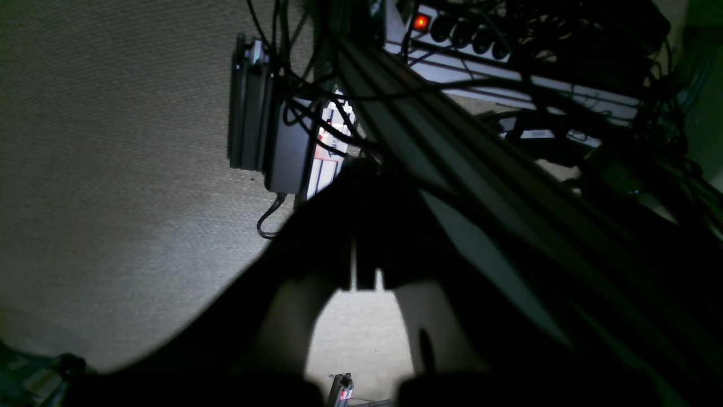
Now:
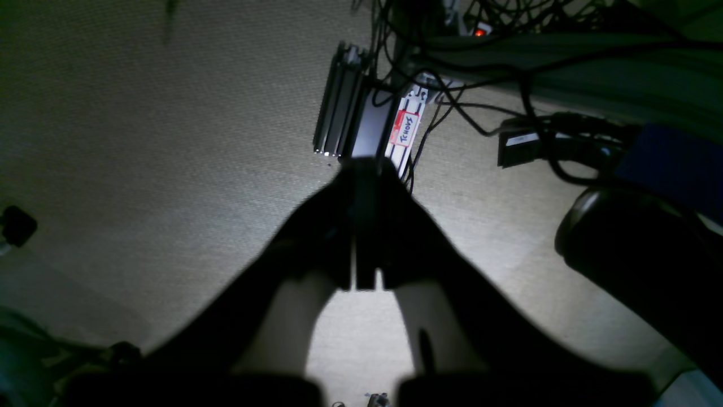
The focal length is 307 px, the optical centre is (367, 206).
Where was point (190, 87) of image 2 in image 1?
[49, 102]
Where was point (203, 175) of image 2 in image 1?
[98, 199]
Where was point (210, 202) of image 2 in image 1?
[116, 226]
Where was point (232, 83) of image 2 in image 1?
[103, 94]
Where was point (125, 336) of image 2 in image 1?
[67, 348]
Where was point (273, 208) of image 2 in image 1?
[193, 227]
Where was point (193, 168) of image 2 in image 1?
[83, 192]
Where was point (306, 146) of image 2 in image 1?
[220, 161]
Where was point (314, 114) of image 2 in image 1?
[220, 124]
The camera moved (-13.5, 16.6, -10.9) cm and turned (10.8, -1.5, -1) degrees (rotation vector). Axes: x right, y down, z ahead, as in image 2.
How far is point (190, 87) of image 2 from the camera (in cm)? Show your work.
Same point in image 1: (49, 102)
Lens distortion: too large to triangulate
Depth ≈ 63.9 cm
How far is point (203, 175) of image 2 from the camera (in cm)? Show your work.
Same point in image 1: (98, 199)
Lens distortion: small
Corrected for the turn = (98, 199) rotated by (-10.8, 1.5, 1) degrees = (108, 252)
Parallax in x = 108 - 203 = -95 px
Pixels from centre = 108 - 367 = -259 px
Depth = (focal length · move right - pixels from centre · move ahead) / parallax = (307 · (-13.5) - (-259) · (-10.9)) / (-95) = (-4144.5 - 2823.1) / (-95) = -6967.6 / (-95) = 73.3 cm
